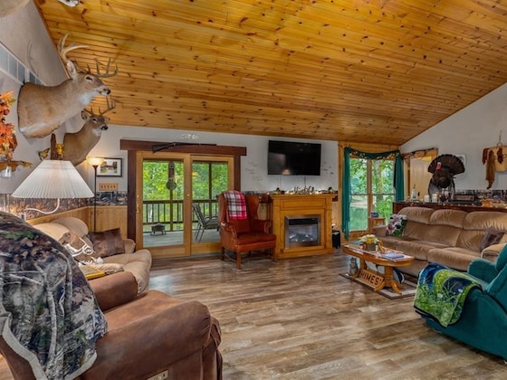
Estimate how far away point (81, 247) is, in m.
2.656
